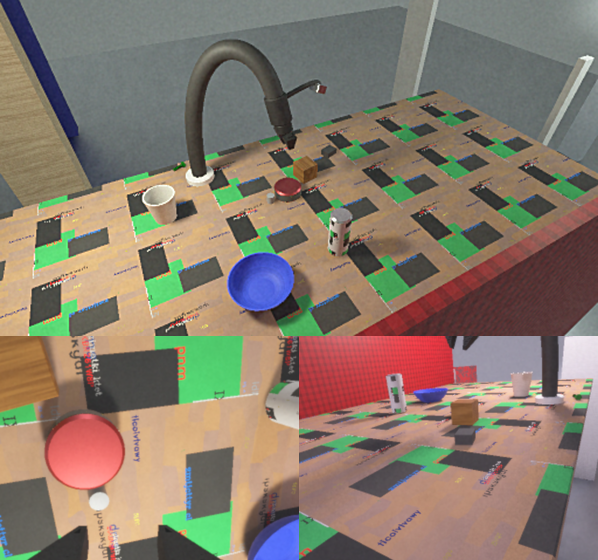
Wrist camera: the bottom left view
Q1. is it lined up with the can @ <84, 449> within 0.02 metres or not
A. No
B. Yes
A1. A.

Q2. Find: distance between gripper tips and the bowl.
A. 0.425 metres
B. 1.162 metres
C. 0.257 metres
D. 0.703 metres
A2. A.

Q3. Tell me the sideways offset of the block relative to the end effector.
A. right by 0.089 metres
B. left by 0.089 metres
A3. B.

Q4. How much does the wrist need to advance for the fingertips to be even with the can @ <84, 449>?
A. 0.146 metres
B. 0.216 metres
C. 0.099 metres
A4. A.

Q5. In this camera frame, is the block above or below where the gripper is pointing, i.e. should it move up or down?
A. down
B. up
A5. B.

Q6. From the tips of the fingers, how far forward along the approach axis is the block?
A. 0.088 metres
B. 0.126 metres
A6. B.

